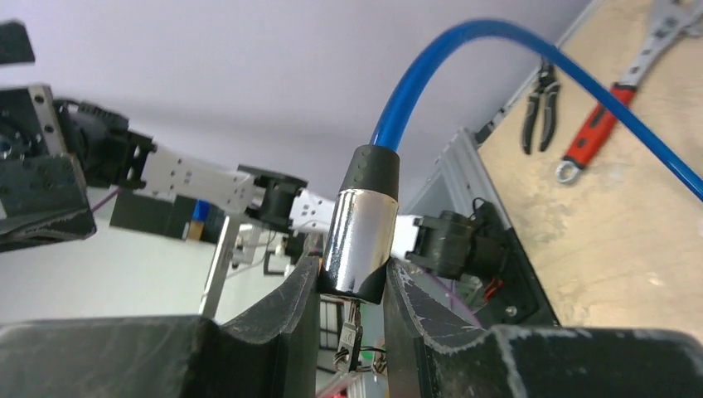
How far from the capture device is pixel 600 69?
0.473 meters

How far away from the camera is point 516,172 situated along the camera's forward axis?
22.22 inches

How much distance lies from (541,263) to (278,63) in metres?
0.515

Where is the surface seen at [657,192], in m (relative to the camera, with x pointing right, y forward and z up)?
(0.313, 0.371, 0.012)

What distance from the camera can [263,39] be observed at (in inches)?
23.01

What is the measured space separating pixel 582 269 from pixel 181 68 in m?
0.671

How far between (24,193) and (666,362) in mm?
327

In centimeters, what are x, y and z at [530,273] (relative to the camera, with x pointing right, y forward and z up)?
(23.4, 48.7, -9.4)

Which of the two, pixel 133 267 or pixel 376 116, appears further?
pixel 133 267

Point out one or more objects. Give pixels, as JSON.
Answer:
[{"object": "ring", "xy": [341, 358]}]

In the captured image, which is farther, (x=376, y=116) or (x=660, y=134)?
(x=376, y=116)

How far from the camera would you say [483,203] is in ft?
1.971

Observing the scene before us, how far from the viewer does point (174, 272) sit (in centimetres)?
273.7

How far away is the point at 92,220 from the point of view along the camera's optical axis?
0.255 metres

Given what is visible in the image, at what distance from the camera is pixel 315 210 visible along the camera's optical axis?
53.4 cm

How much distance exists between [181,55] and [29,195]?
43.2 centimetres

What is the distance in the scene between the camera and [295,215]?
0.543m

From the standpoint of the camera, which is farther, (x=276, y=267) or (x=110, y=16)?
(x=276, y=267)
